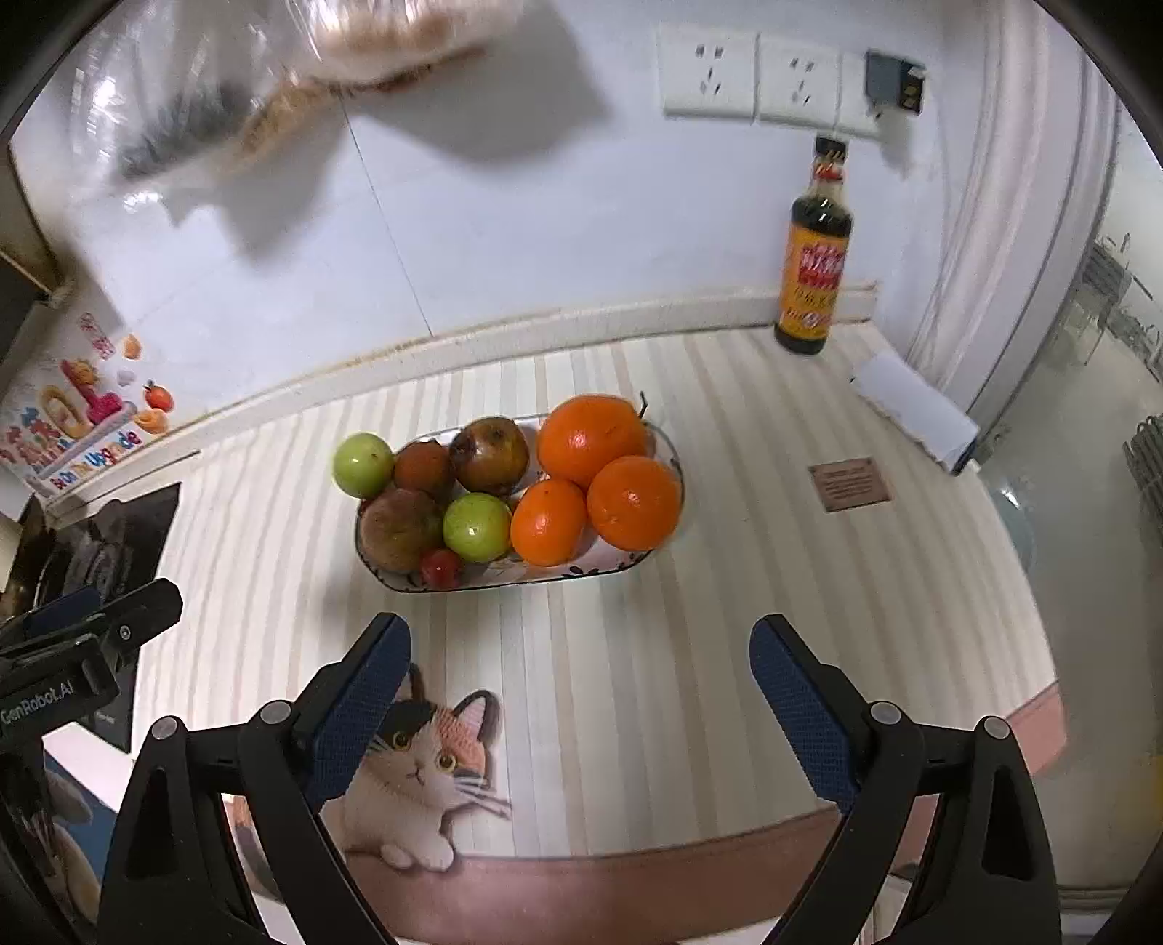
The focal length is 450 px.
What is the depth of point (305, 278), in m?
0.364
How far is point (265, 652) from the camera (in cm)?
32.5
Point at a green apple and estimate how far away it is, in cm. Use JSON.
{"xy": [474, 520], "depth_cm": 30.7}
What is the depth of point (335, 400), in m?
0.495
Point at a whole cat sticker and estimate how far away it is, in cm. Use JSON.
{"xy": [421, 769], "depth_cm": 26.5}
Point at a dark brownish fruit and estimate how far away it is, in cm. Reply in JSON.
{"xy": [491, 451], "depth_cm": 33.0}
